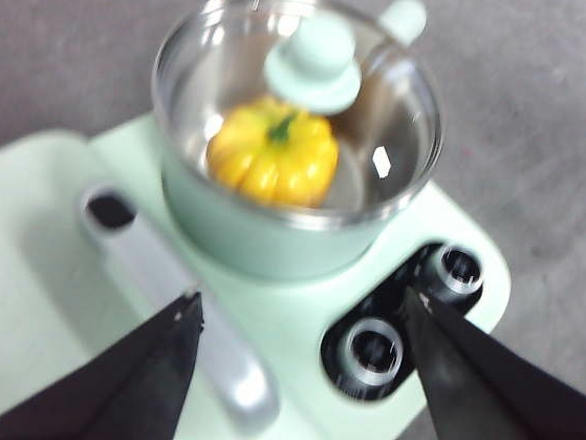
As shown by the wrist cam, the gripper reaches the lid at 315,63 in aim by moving up.
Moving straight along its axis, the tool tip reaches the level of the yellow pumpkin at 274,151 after 0.165 metres.
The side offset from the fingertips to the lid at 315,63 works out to 0.003 metres right.
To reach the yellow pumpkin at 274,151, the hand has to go left.
